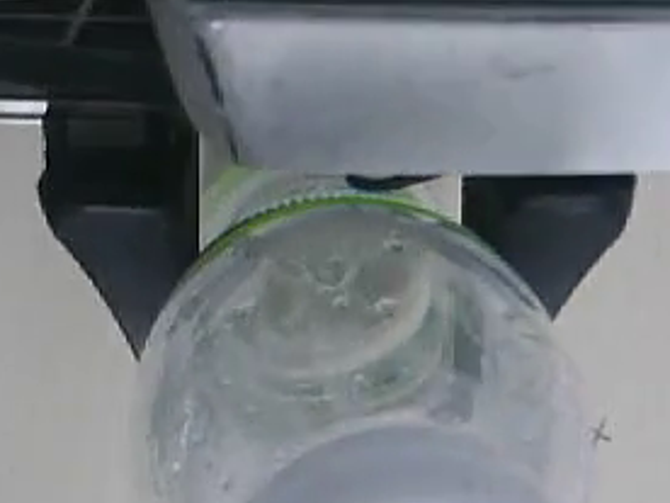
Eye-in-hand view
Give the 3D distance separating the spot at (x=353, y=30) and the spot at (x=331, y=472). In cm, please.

4.8 centimeters

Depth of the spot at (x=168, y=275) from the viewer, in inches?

8.8 inches

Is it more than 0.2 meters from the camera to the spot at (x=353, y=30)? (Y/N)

N

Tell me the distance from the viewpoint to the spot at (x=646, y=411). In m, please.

0.360 meters

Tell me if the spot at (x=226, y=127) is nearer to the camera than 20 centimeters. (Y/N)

Y

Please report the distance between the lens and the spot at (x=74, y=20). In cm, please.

22.3 centimeters

